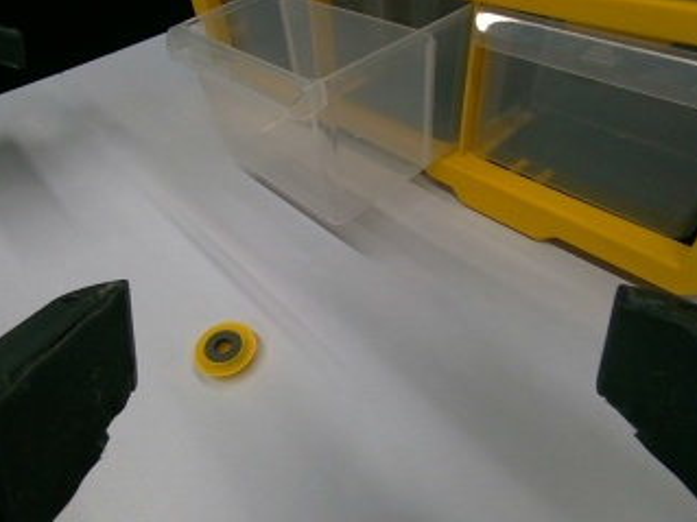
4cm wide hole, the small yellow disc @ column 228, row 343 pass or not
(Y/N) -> Y
